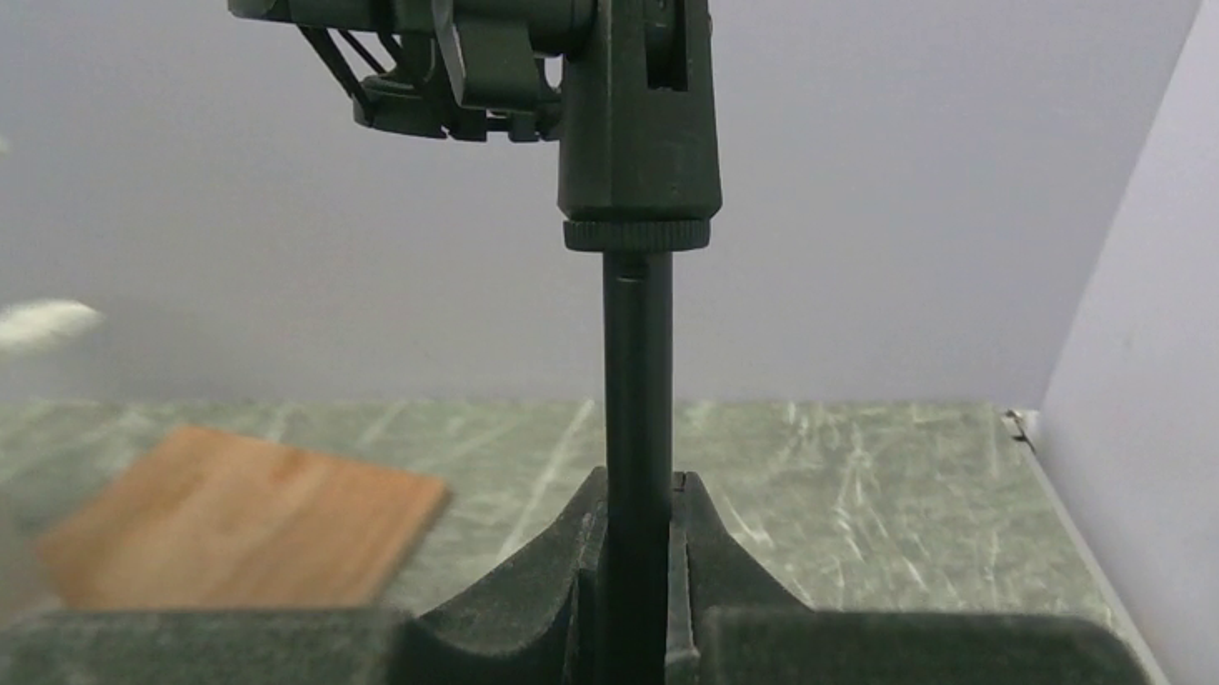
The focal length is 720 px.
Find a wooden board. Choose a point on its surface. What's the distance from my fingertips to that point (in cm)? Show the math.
Where the fingertips would meet: at (647, 487), depth ≈ 14.9 cm
Wooden board: at (238, 524), depth ≈ 45.6 cm
Forward = object depth − fingertip depth = 45.6 − 14.9 = 30.7 cm
Right of the fingertips ≈ -27.2 cm
Down from the fingertips ≈ 6.2 cm
Total distance = √(forward² + right² + down²) = √(30.7² + (-27.2)² + 6.2²) = 41.5 cm
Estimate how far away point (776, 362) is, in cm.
56.6
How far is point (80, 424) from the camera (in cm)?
55.2
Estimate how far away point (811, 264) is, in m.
0.516
